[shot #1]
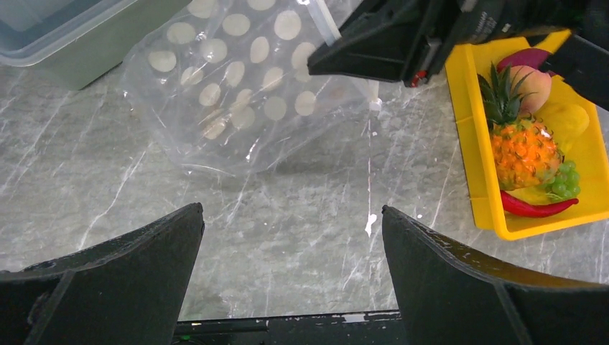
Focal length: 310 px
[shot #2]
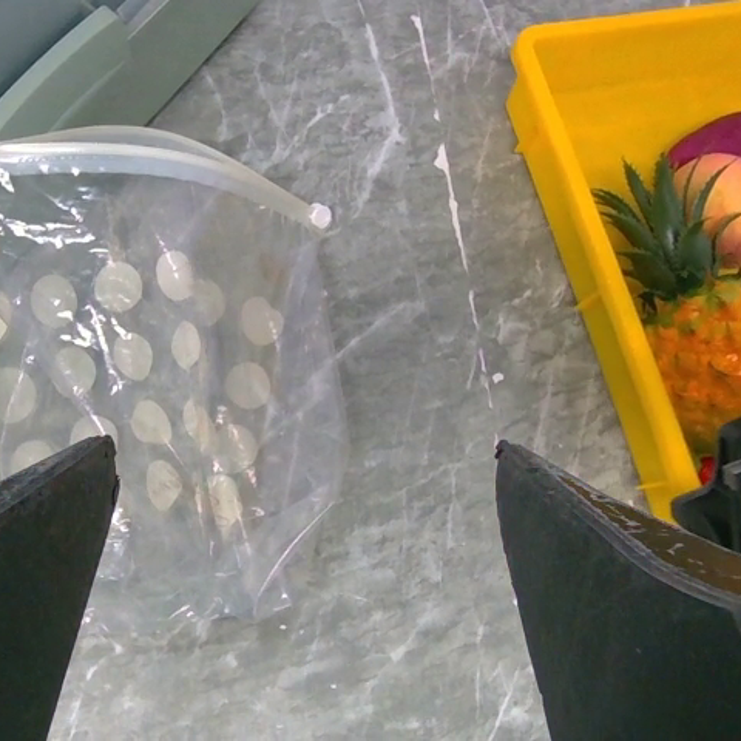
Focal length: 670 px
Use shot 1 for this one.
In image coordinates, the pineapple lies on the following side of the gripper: right.
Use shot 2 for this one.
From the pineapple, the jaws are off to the left as seen in the photo.
